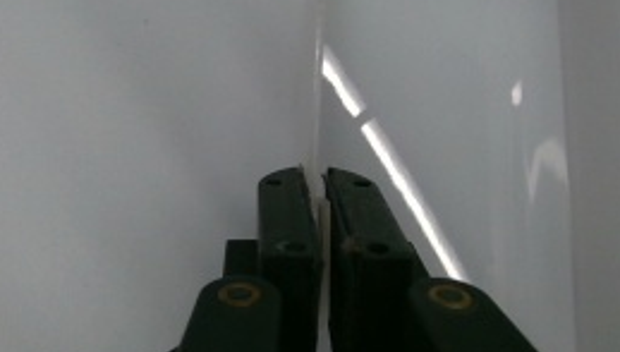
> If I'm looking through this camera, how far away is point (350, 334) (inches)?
2.7
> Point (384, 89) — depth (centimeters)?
10.4
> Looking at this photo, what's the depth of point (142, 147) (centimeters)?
11.2
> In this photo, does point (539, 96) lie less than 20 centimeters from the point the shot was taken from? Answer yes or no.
Yes
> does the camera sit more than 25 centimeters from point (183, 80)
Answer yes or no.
No
